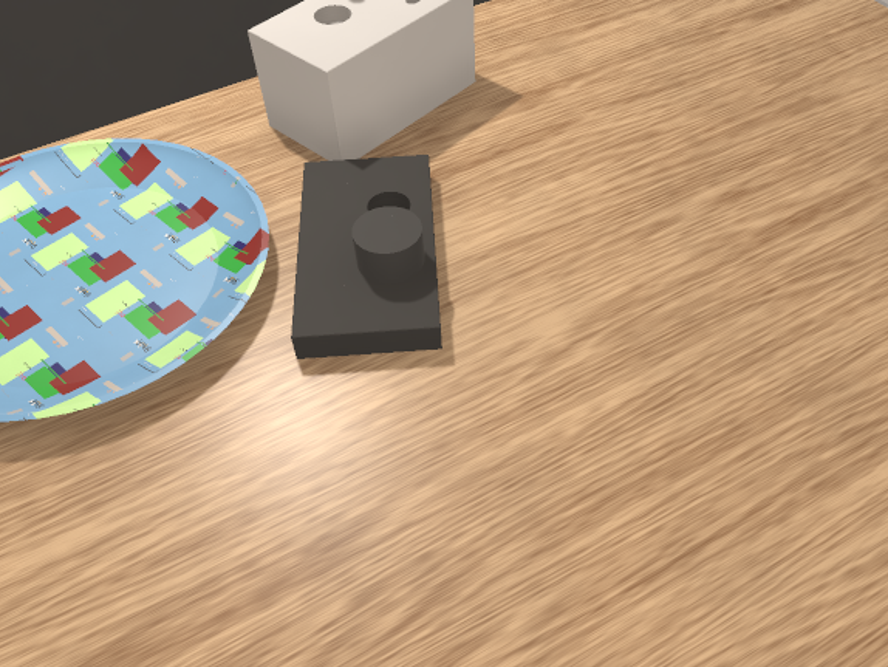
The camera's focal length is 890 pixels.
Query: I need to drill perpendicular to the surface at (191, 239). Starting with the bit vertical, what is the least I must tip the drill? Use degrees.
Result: 0°
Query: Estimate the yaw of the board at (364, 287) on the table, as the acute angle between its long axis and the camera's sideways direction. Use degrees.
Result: 87°
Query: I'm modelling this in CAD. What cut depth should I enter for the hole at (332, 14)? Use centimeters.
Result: 1.1 cm
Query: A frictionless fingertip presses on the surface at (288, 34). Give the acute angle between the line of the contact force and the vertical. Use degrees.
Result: 0°
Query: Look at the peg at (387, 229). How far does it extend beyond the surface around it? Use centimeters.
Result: 2.5 cm
